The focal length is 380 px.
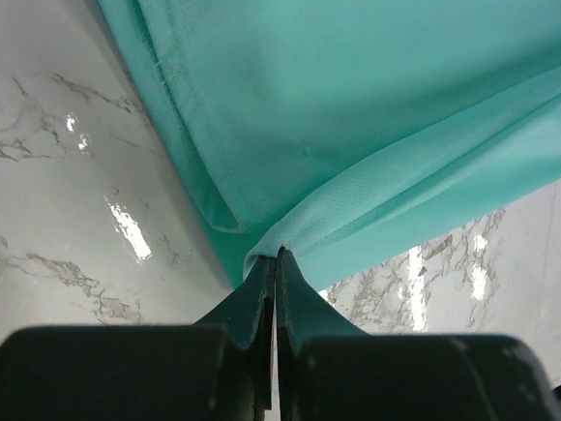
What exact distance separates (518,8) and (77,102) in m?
0.240

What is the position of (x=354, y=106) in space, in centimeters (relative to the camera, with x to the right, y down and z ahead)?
(3.9, -5.5, 20.2)

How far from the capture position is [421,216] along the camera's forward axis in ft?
0.788

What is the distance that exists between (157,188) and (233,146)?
4.2cm

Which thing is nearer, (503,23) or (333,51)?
(333,51)

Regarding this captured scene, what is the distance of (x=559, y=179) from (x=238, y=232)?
260 mm

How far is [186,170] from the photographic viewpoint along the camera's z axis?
182mm

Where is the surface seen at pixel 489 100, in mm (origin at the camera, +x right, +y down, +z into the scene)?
(129, -68, 233)

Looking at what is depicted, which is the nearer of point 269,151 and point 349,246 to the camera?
point 269,151

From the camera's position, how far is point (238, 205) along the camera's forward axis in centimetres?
19.7

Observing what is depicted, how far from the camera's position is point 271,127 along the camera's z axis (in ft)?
0.617

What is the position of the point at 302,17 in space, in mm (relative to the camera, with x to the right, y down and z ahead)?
(10, -88, 172)

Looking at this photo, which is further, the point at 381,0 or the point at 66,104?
the point at 381,0

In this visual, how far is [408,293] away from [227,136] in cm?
18.6

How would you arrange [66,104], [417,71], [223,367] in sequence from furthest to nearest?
[417,71] > [66,104] > [223,367]

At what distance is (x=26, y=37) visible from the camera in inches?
5.58

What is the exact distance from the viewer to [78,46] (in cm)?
14.9

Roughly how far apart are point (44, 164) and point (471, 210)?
9.77 inches

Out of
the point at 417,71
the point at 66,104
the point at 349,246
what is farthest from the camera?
the point at 349,246

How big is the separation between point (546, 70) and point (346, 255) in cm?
18.1

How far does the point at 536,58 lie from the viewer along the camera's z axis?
24.0 cm

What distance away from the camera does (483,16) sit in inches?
8.23

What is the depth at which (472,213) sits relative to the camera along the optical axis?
25.5cm
